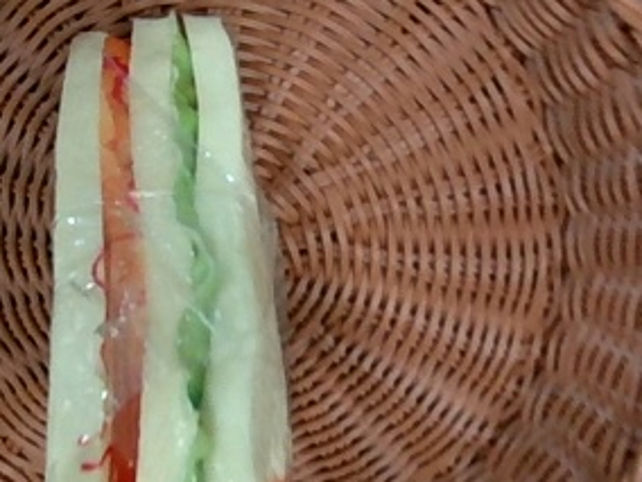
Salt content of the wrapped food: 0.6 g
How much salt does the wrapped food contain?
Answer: 0.6 g
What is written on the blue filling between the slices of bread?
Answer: No blue filling; it's orange-red and green.
Find the distance between the spot at [35, 453] and the camera. [mm] A rough figure will do. Just the number.
Answer: 304
Tell me the distance from the viewpoint to the sandwich at [161, 293]. [mm] A rough figure will do. Just the number.
Answer: 202
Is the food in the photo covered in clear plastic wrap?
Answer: Yes, it is covered in clear plastic wrap.
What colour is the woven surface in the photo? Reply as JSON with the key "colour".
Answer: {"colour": "brown"}
Give me the range from the camera to the basket at [543, 55]. [mm] A rough figure will do. Just the number.
Answer: 259
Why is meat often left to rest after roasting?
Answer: Resting helps the meat hold on to its juices when it is carved.
